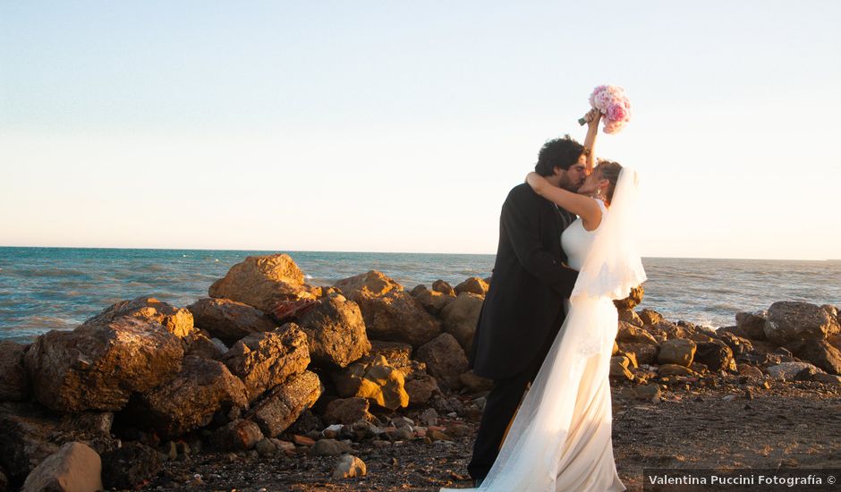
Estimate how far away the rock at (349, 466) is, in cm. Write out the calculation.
Edges: (332, 471), (367, 471)
True size ≈ 25.9 cm
Size in pixels = 367 - 332 = 35 px
Focal length ≈ 680 px
Depth = focal length * true size / size in pixels = 680 * 25.9 / 35 = 503.2 cm
